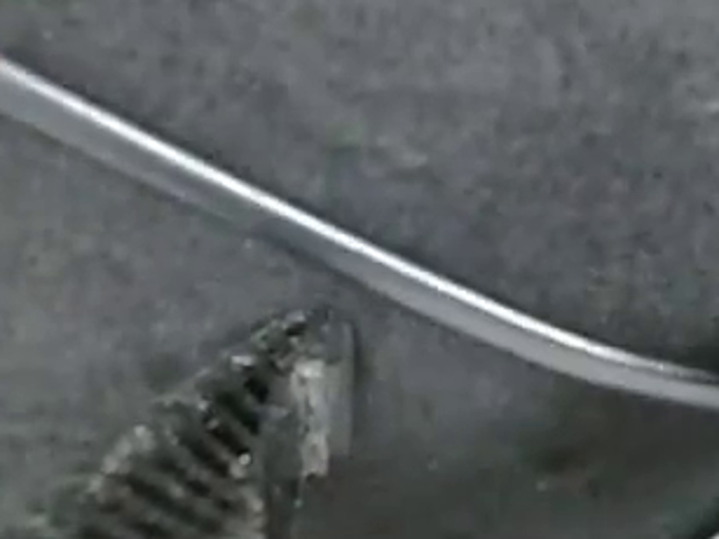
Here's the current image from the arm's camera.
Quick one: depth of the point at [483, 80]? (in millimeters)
113 millimetres
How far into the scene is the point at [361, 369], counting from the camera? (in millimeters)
130 millimetres
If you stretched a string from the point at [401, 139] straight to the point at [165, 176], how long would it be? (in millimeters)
26 millimetres
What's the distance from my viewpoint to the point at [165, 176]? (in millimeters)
115 millimetres
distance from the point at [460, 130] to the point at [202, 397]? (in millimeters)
39 millimetres
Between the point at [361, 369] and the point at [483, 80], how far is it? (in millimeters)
39 millimetres
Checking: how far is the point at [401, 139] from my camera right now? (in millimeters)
115 millimetres
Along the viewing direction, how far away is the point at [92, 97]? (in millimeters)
111 millimetres
